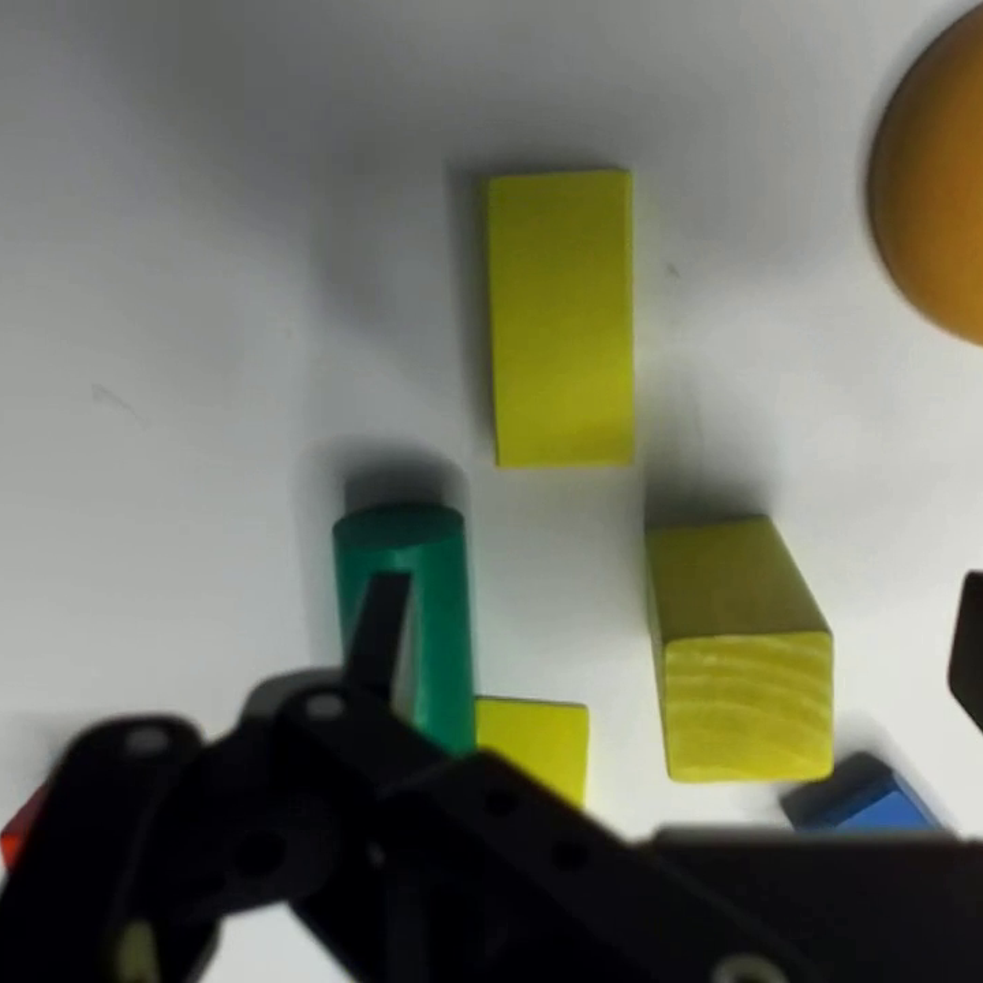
In standard image pixel coordinates, would the check x(the yellow block at pixel [554, 213]) < x(the green cylindrical block at pixel [391, 537]) pass?
A: no
B: yes
A
A tray lid slides in from the camera's right side. Which is hidden first: the green cylindrical block at pixel [391, 537] or the yellow block at pixel [554, 213]?
A: the green cylindrical block
B: the yellow block
B
If a loop walks image rows from top to bottom, which of the green cylindrical block at pixel [391, 537] or the yellow block at pixel [554, 213] does it hit first?
A: the yellow block
B: the green cylindrical block
A
